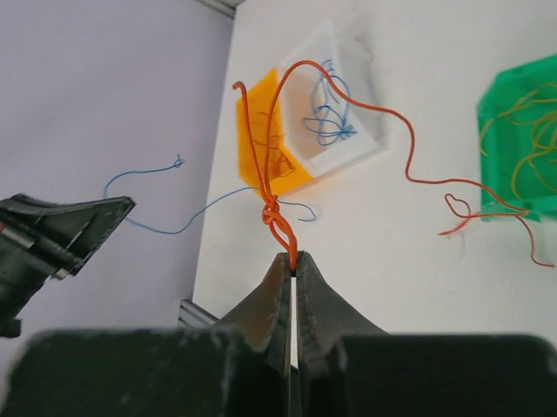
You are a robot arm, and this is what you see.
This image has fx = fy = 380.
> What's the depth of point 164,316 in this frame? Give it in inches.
36 inches
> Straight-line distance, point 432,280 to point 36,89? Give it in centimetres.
76 centimetres
